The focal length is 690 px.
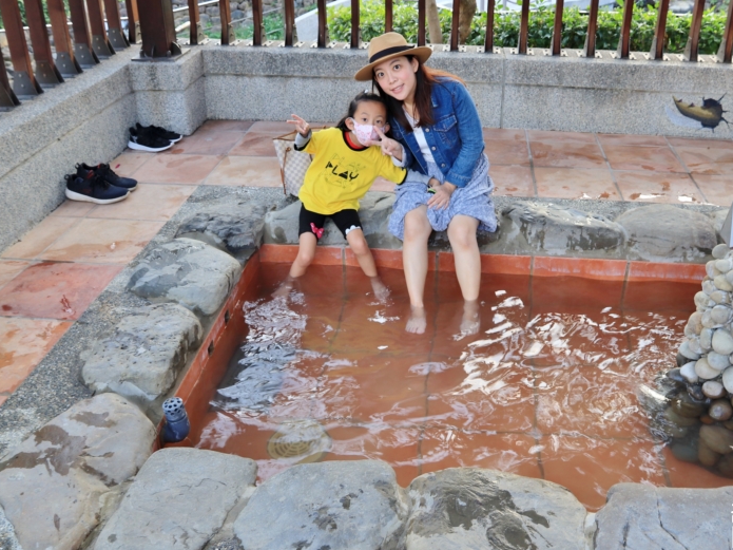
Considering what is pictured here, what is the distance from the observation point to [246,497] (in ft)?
7.15

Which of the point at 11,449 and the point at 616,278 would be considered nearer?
the point at 11,449

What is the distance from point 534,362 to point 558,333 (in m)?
0.29

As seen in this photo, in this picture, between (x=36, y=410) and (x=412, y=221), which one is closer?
(x=36, y=410)

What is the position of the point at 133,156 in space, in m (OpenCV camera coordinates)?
(-1.66, -0.85, 5.03)

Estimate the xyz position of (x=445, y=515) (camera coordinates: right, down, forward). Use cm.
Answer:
(23, 70, 204)

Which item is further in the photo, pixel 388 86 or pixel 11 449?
pixel 388 86

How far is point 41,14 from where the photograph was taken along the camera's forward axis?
14.2 ft

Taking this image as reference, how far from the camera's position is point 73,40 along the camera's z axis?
5585 millimetres

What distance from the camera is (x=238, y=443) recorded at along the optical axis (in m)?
2.70

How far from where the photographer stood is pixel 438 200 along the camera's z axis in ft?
10.9

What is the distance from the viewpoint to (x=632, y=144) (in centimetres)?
507

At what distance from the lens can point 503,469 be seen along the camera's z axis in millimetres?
2531

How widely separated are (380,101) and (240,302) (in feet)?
4.02

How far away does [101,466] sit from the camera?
2285mm

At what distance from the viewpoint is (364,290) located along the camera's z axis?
3685 mm

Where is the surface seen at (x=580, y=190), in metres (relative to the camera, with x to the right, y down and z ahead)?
(1.35, -0.53, 4.28)

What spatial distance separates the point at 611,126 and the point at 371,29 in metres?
3.13

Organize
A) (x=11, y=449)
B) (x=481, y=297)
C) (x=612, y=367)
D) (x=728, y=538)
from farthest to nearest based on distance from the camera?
(x=481, y=297) > (x=612, y=367) > (x=11, y=449) > (x=728, y=538)

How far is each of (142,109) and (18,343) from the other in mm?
2771

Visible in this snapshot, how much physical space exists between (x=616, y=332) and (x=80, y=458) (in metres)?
2.35

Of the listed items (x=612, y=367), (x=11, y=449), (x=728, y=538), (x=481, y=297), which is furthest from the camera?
(x=481, y=297)

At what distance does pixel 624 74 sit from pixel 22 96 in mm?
4146
